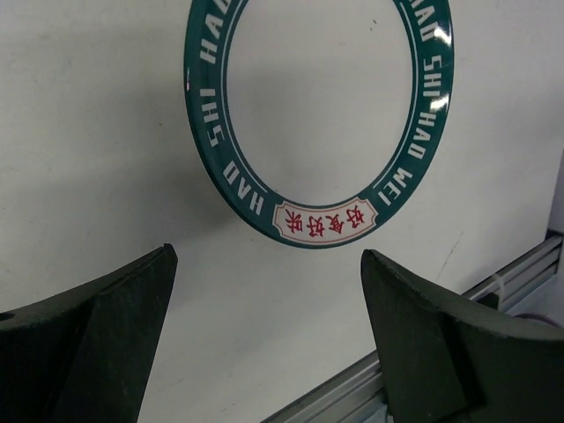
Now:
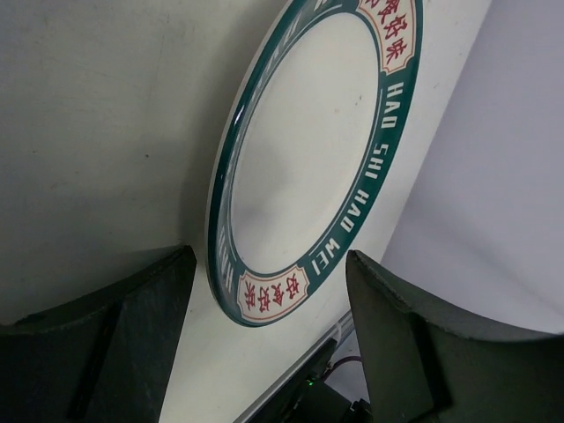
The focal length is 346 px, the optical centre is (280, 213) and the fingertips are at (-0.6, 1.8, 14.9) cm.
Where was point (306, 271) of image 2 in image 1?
[372, 203]
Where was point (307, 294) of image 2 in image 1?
[375, 224]
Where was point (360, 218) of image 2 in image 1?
[433, 141]
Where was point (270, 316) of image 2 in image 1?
[325, 241]
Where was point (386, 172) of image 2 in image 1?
[450, 85]
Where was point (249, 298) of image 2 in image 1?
[293, 224]
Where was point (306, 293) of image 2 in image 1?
[374, 223]
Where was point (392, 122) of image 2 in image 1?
[433, 29]
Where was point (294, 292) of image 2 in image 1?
[358, 222]
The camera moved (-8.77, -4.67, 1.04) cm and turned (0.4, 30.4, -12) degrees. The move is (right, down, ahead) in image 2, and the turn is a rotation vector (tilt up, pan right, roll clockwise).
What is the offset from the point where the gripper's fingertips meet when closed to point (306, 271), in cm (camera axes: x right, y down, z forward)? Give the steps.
In image 1: (372, 203)
Lens distortion: small
Without the rotation = (372, 203) rotated by (-0.4, -30.4, 12) degrees = (185, 205)
Disparity in x = 185 - 306 = -121 px
Pixels from centre = 185 - 280 = -95 px
Depth = (focal length * move right - pixels from centre * move ahead) / disparity = (346 * (-8.77) - (-95) * 1.04) / (-121) = (-3034.42 - (-98.8)) / (-121) = -2935.62 / (-121) = 24.3 cm
Right of the camera = (x - centre x) * depth / focal length = (306 - 280) * 24.3 / 346 = 1.8 cm
Down from the camera = (y - centre y) * depth / focal length = (271 - 213) * 24.3 / 346 = 4.1 cm
From the fingertips = (right, down, depth) - fingertips = (1.8, 4.1, 24.3) - (-0.6, 1.8, 14.9) = (2.4, 2.3, 9.4) cm
Between the fingers? no
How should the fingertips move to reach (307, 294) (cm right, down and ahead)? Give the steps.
In image 1: (375, 224)
Lens distortion: small
Without the rotation = (375, 224) rotated by (-0.4, -30.4, 12) degrees = (184, 226)
Disparity in x = 184 - 307 = -123 px
Pixels from centre = 184 - 280 = -96 px
Depth = (focal length * move right - pixels from centre * move ahead) / disparity = (346 * (-8.77) - (-96) * 1.04) / (-123) = (-3034.42 - (-99.84)) / (-123) = -2934.58 / (-123) = 23.9 cm
Right of the camera = (x - centre x) * depth / focal length = (307 - 280) * 23.9 / 346 = 1.9 cm
Down from the camera = (y - centre y) * depth / focal length = (294 - 213) * 23.9 / 346 = 5.6 cm
From the fingertips = (right, down, depth) - fingertips = (1.9, 5.6, 23.9) - (-0.6, 1.8, 14.9) = (2.5, 3.8, 9.0) cm
Between the fingers? no
